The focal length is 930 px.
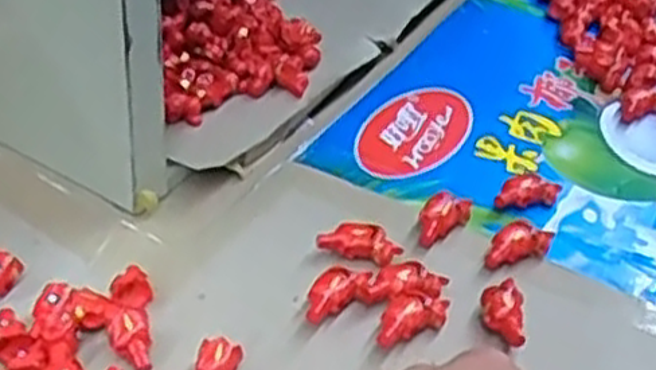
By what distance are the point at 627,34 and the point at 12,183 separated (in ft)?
1.260

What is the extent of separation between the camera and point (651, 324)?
412 mm

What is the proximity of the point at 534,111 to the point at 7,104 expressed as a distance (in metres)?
0.289

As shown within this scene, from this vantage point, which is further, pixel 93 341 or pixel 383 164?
pixel 383 164

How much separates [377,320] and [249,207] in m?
0.097

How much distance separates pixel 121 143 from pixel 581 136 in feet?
0.841

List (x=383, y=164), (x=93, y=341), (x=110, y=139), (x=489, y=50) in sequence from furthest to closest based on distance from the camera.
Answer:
(x=489, y=50) → (x=383, y=164) → (x=110, y=139) → (x=93, y=341)

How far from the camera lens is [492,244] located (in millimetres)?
433

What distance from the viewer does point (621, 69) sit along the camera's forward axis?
571mm

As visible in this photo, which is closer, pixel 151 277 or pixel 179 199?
pixel 151 277

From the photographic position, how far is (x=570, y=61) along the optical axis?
1.933 ft

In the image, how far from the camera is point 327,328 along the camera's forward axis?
396mm

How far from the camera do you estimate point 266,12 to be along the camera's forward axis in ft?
1.782

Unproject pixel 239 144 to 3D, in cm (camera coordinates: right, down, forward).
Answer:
(-4.5, -2.0, 47.5)

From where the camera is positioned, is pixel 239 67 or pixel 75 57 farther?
pixel 239 67

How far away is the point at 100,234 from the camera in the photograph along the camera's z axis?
1.455 feet

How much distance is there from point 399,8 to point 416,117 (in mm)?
98

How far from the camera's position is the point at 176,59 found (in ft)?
1.643

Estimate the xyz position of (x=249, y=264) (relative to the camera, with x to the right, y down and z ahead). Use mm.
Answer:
(-36, 36, 428)

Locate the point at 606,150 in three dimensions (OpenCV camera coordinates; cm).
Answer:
(15.6, -2.0, 51.6)

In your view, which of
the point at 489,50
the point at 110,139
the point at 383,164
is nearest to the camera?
the point at 110,139

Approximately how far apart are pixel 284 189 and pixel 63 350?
0.147 m

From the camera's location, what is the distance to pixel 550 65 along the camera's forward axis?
0.586 m
